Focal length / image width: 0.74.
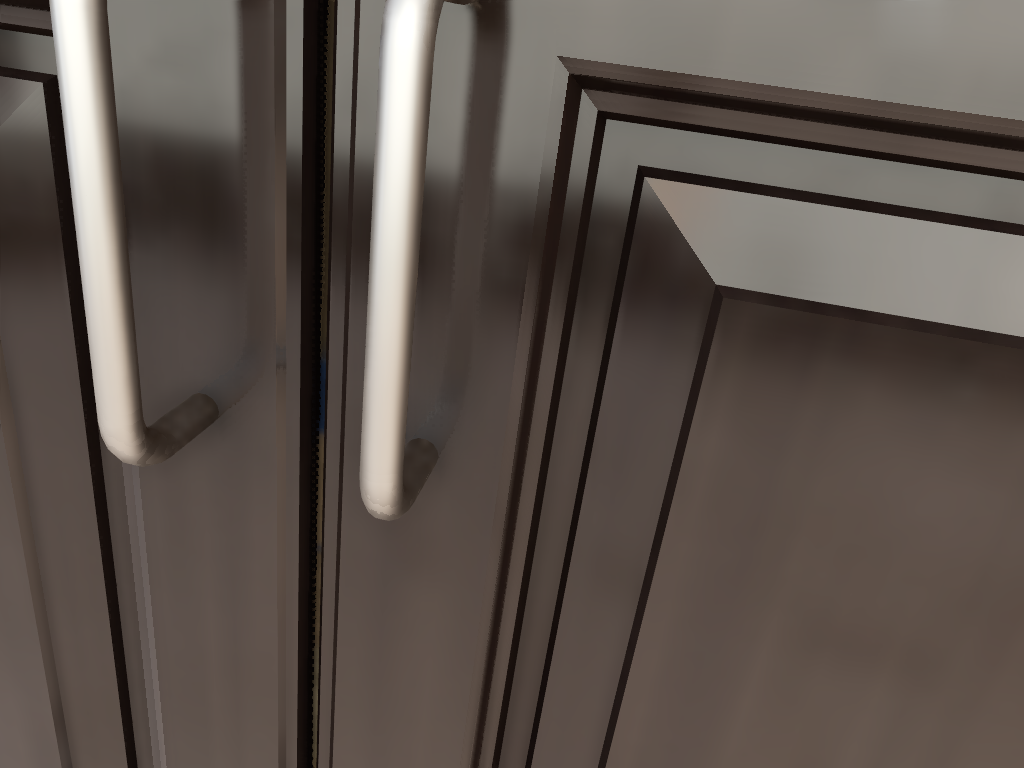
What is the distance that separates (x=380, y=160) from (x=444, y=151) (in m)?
0.038

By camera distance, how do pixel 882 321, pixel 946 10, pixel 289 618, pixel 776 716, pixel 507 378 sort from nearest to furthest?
pixel 946 10 < pixel 882 321 < pixel 507 378 < pixel 776 716 < pixel 289 618

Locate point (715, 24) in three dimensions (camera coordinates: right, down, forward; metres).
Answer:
(0.041, -0.073, 0.154)

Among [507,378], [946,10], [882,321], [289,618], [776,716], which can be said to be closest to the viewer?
[946,10]

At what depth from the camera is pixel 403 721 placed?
0.818 ft

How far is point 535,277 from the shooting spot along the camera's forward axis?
183 millimetres

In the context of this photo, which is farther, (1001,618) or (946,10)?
(1001,618)

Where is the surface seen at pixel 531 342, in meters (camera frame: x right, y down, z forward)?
(0.005, -0.010, 0.190)

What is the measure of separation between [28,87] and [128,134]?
3.4 centimetres

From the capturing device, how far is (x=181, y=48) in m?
0.177

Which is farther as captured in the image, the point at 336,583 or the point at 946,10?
the point at 336,583

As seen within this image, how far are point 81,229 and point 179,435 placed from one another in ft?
0.201

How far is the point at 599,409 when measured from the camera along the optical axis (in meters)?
0.202

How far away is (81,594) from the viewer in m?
0.264

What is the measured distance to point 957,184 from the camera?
0.168 metres

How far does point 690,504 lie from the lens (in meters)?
0.200

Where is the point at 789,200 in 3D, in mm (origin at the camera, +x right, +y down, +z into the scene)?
(63, -41, 172)

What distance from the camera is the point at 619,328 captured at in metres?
0.191

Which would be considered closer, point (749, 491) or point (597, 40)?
point (597, 40)

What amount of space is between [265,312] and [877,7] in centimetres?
15.4

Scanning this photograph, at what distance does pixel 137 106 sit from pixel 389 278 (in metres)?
0.089

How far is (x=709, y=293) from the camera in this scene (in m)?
0.180

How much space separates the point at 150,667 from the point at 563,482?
168 millimetres
